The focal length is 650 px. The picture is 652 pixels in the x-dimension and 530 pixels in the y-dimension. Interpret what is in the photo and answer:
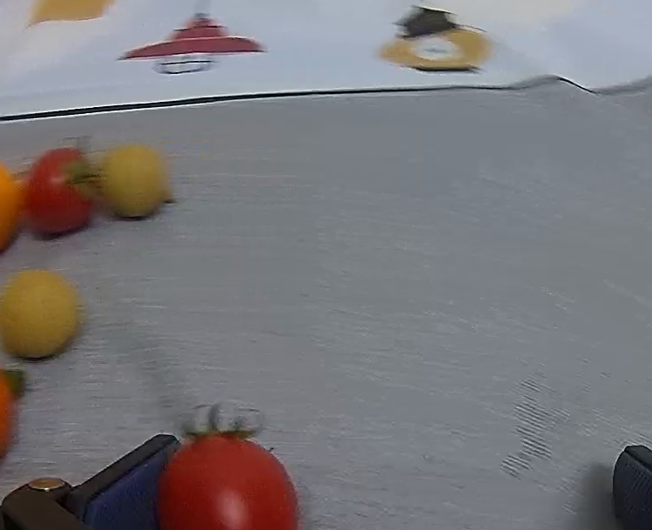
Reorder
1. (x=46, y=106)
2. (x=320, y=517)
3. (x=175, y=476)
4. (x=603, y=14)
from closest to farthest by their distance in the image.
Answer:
(x=175, y=476), (x=320, y=517), (x=46, y=106), (x=603, y=14)

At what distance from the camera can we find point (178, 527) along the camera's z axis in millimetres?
109

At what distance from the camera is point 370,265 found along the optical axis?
20.4 centimetres

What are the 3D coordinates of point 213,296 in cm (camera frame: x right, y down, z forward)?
(-3.4, 0.9, 19.7)

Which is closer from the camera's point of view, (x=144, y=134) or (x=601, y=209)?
(x=601, y=209)

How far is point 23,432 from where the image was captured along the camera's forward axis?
0.157 metres

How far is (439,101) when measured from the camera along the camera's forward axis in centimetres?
29.4

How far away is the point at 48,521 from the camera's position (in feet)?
0.261

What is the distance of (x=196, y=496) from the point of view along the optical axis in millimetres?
108

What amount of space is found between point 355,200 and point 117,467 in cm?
14.4

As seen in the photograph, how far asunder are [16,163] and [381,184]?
167mm

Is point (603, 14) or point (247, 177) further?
point (603, 14)

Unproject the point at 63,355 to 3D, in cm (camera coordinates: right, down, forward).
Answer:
(-7.8, 2.5, 17.9)

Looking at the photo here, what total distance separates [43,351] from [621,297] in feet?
0.574

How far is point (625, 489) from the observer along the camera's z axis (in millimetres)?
120

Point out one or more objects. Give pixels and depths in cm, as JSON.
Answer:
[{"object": "red tomato", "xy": [230, 514], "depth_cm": 10.6}, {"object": "grey cloth", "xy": [498, 279], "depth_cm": 19.6}]

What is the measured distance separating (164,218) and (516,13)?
0.868ft

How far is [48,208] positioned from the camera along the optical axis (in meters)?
0.219
